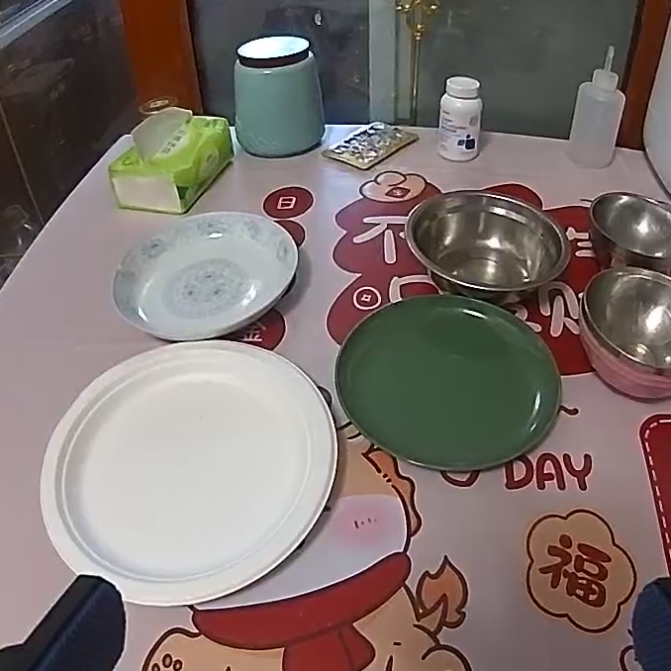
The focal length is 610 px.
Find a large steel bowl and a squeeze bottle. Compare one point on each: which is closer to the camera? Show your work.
Large steel bowl: at (486, 243), depth ≈ 57.4 cm
Squeeze bottle: at (596, 109), depth ≈ 64.3 cm
Comparison: 57.4 < 64.3
Closer: large steel bowl
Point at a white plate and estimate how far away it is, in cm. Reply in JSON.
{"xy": [186, 468], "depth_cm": 43.8}
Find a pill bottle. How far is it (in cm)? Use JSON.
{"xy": [460, 119], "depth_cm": 65.5}
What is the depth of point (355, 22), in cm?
67.8
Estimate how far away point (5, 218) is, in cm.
98.3
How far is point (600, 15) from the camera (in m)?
0.64
